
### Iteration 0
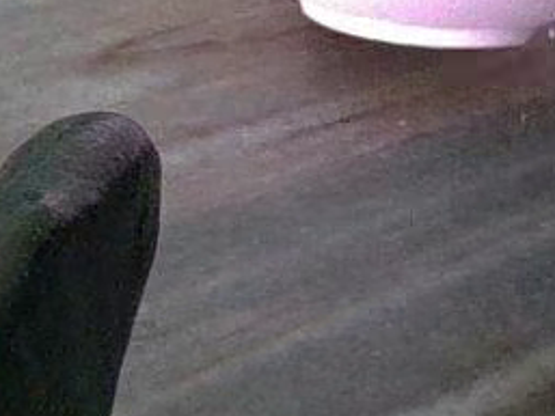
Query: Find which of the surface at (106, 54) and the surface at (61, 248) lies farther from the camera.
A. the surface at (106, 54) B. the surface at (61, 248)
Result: A
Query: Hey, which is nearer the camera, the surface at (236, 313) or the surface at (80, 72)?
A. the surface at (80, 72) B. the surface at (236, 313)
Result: B
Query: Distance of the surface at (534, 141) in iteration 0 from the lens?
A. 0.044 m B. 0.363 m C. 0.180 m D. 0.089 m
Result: C

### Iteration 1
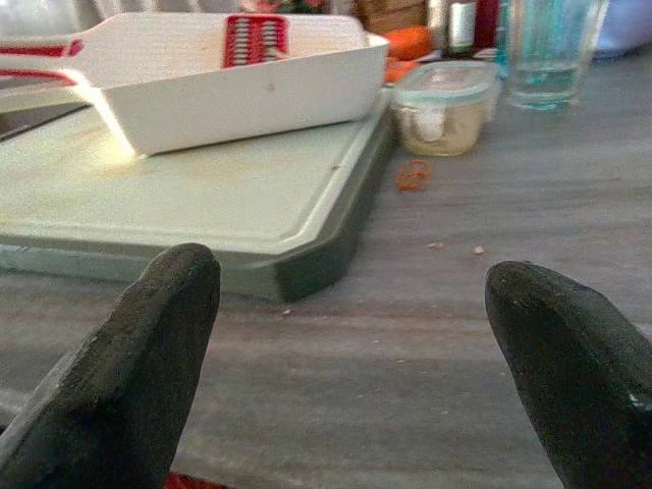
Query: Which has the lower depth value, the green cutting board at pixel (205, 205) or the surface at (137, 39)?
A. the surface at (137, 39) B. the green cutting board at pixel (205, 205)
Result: B
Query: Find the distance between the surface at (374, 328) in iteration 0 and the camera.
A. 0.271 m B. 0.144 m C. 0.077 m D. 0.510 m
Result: B
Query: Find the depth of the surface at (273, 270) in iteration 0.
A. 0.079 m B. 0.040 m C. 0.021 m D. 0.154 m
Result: D
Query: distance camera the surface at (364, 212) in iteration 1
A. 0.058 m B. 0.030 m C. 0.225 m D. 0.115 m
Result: C
